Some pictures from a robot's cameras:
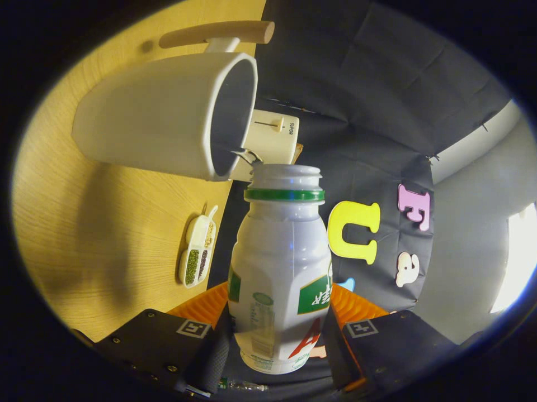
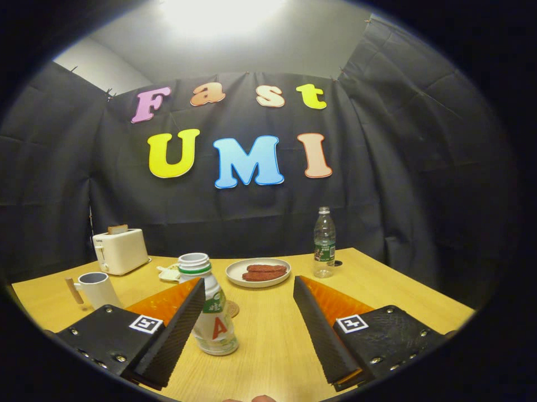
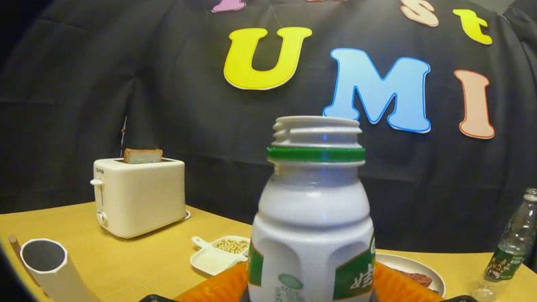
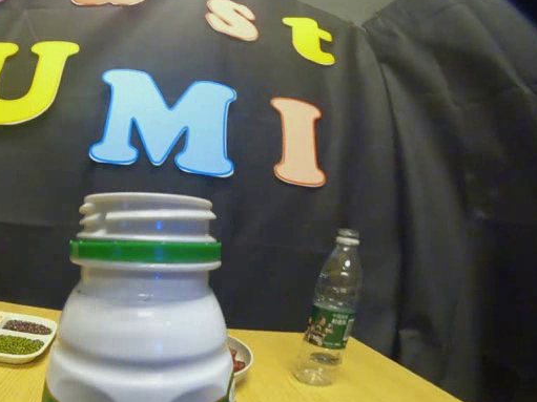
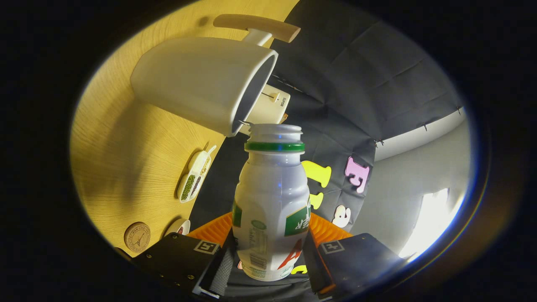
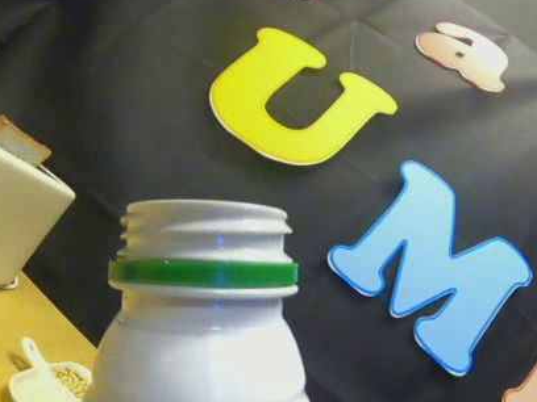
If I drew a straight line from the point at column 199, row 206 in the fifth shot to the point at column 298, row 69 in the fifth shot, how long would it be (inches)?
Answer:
approx. 49.0 in
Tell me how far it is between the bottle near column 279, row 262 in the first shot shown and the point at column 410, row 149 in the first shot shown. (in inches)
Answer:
approx. 64.5 in
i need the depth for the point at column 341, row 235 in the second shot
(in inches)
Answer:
approx. 35.6 in
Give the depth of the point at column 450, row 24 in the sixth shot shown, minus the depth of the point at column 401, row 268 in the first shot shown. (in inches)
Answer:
8.8 in
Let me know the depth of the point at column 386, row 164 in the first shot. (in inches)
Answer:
approx. 39.3 in
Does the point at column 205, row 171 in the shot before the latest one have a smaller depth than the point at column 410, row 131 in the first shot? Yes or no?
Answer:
yes
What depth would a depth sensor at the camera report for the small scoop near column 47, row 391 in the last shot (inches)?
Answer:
approx. 10.9 in
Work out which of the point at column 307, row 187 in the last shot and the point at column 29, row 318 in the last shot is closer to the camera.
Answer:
the point at column 29, row 318 in the last shot
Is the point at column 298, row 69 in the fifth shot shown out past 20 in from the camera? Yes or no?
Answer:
yes
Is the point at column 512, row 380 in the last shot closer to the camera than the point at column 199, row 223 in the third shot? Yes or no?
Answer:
no
